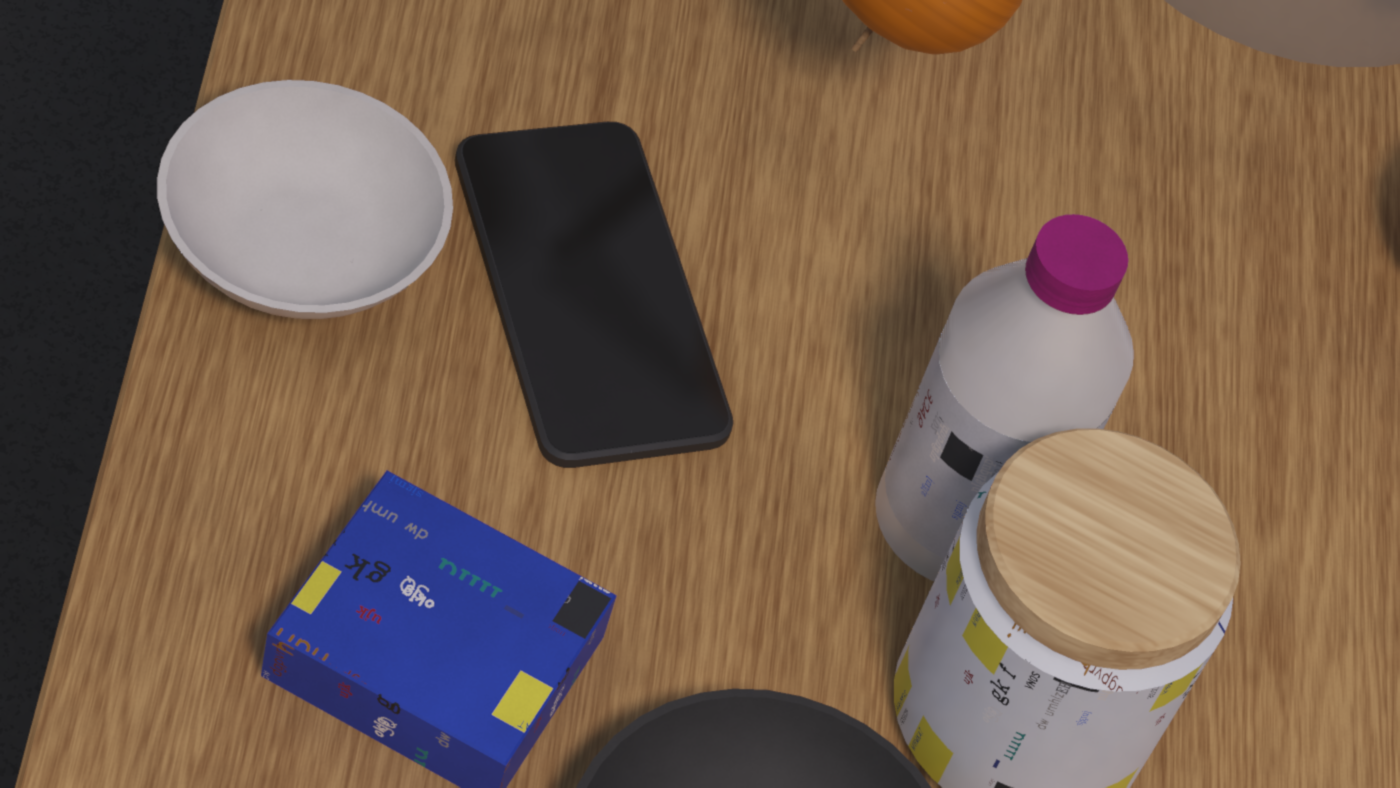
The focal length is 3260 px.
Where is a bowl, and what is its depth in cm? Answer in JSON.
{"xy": [304, 198], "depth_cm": 116.7}
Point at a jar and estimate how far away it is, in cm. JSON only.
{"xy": [1068, 617], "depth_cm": 98.9}
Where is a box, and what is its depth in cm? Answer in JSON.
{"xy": [437, 635], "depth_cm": 104.5}
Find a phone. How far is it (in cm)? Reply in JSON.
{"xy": [592, 295], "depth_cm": 116.1}
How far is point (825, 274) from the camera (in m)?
1.197
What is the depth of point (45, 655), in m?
1.741
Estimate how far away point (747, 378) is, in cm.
116.3
